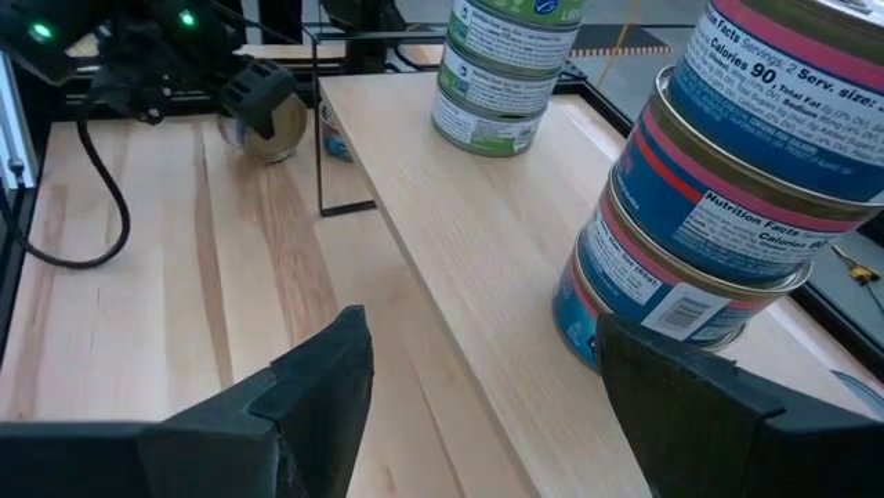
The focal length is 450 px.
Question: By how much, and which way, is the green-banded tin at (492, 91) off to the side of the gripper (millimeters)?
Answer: 18 mm to the right

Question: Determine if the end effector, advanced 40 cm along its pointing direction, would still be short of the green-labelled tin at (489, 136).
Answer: no

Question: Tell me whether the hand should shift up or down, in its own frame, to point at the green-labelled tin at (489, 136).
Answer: up

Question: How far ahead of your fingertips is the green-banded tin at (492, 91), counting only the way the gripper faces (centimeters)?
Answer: 21.7 cm

